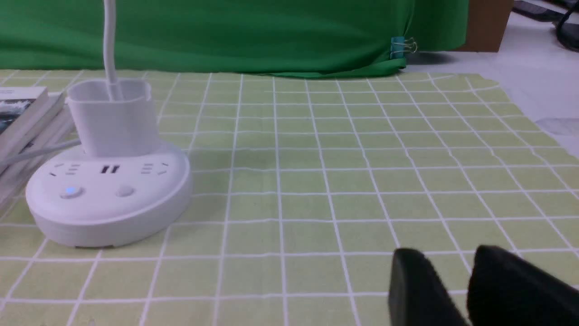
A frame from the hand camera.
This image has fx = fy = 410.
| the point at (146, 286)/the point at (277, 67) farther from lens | The point at (277, 67). |
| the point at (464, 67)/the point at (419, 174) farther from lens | The point at (464, 67). |
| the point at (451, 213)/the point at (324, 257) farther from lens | The point at (451, 213). |
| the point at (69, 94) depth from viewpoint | 35.9 centimetres. |
